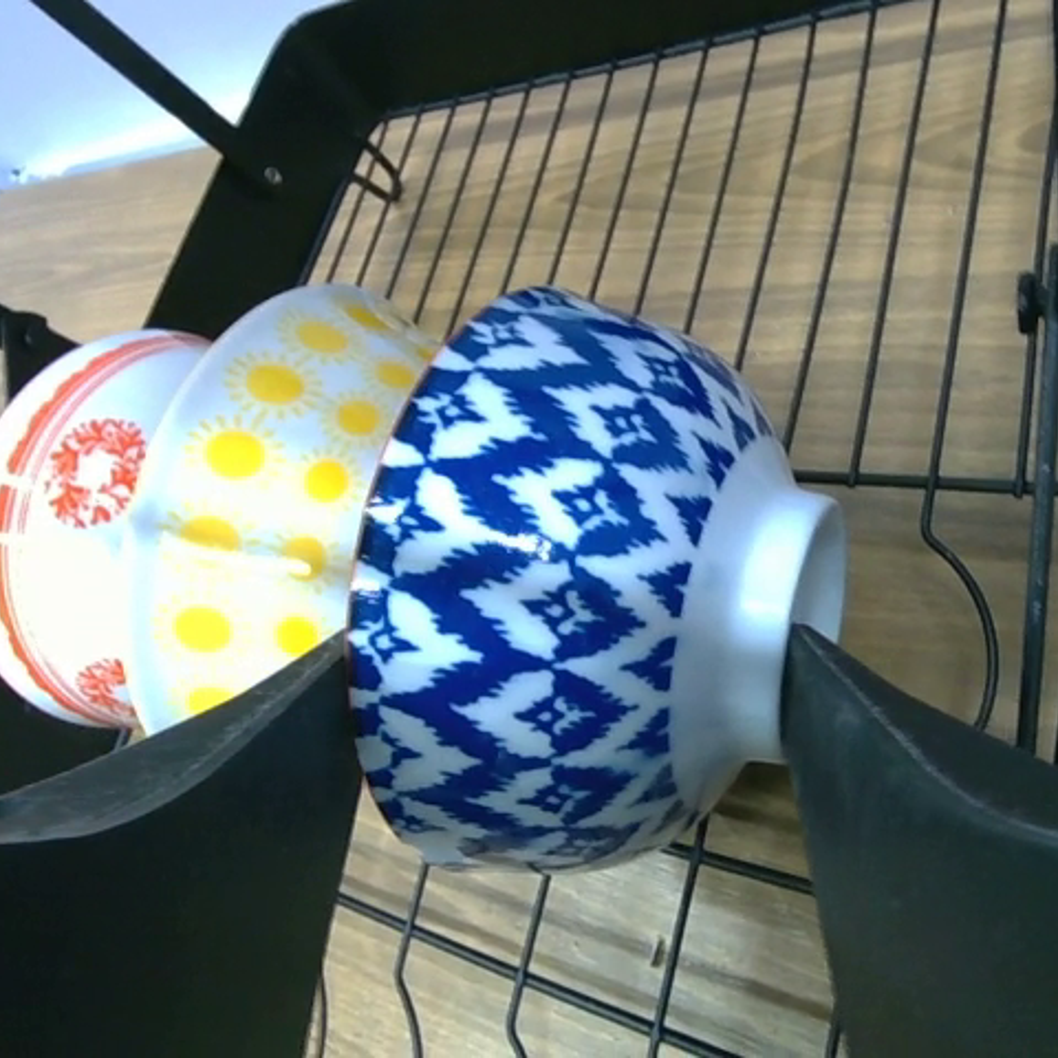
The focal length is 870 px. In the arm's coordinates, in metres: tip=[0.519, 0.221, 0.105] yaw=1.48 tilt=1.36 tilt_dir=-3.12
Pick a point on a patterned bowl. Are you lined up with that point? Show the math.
Patterned bowl: pixel (596, 549)
Spot straight below the gripper: (574, 647)
Gap right in the image ≈ 0.019 m
Gap up in the image ≈ 0.004 m
Image right, in the arm's axes = (cos(yaw), sin(yaw)) = (cos(1.48), sin(1.48)) = (0.091, 0.996)
Image up, in the arm's axes = (-sin(yaw), cos(yaw)) = (-0.996, 0.091)
Move = gap right × image right + gap up × image up = 0.019 × (0.091, 0.996) + 0.004 × (-0.996, 0.091) = (-0.002, 0.019) m
Target = tip + move = (0.519, 0.221) + (-0.002, 0.019) = (0.517, 0.240) m
Length of the move = √((-0.002)² + 0.019²) = 0.019 m
Lined up (within 0.02 m)? 0.019 < 0.02, so yes
